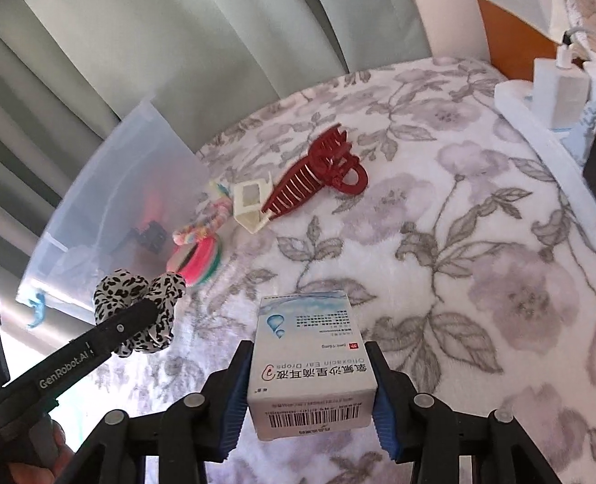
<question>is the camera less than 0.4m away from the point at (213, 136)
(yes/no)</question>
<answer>No</answer>
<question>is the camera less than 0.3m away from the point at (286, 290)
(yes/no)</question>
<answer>Yes</answer>
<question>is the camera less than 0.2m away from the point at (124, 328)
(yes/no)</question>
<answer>Yes</answer>
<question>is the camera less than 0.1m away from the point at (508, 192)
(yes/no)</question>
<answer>No</answer>
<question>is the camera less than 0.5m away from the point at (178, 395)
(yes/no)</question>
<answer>Yes</answer>
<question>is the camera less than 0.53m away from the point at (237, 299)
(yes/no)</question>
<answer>Yes</answer>
